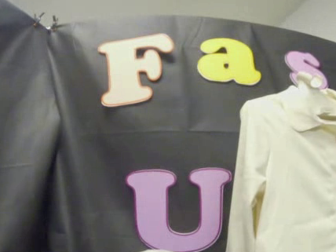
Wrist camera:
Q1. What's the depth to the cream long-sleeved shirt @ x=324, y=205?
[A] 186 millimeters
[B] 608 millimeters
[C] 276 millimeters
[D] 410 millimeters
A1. D

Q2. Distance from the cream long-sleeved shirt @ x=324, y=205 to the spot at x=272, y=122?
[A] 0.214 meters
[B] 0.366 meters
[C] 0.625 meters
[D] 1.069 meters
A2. A

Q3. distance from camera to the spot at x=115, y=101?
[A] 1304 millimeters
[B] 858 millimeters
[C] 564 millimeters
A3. B

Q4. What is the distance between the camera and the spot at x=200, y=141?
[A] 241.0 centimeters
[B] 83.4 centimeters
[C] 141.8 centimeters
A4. B

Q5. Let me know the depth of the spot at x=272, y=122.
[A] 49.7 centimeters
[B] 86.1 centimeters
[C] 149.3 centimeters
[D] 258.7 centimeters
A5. A

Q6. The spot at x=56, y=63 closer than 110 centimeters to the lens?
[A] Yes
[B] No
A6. A

